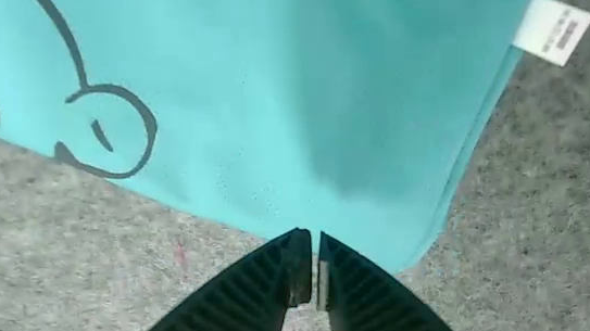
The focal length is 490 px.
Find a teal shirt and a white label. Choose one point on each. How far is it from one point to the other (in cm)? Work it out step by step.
Teal shirt: pixel (292, 67), depth ~ 15.4 cm
White label: pixel (555, 28), depth ~ 14.4 cm
Difference across the image ~ 7.9 cm
Depth difference = 15.4 - 14.4 = 1.0 cm
Straight-line distance = sqrt(difference across the image**2 + depth difference**2) = sqrt(7.9**2 + 1.0**2) = 8.0 cm
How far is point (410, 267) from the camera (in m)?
0.200
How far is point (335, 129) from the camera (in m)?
0.166
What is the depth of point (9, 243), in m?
0.192
